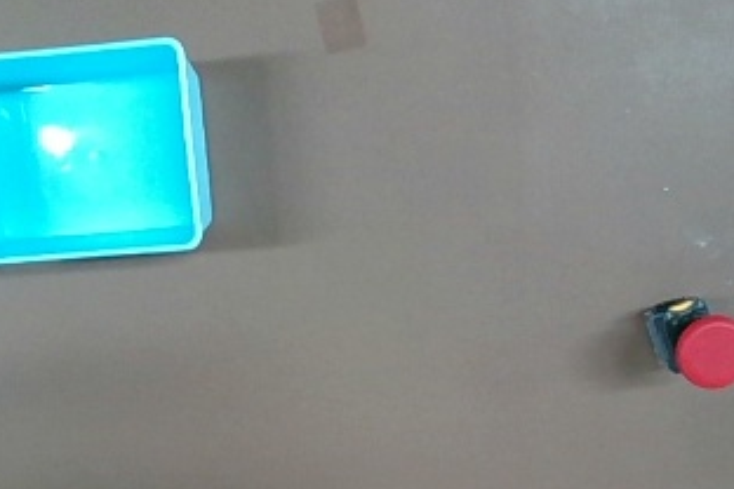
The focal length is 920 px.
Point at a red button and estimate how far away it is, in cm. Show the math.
Position in the image: (714, 353)
Edge pixels: (708, 318), (721, 385)
Apparent size = sqrt((721 - 708)^2 + (385 - 318)^2) = 68 px
Actual size: about 3.6 cm
Distance = focal length * actual size / apparent size = 920 * 3.6 / 68 = 48.7 cm
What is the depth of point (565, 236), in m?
0.54
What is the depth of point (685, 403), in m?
0.55
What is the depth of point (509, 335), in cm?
54.7
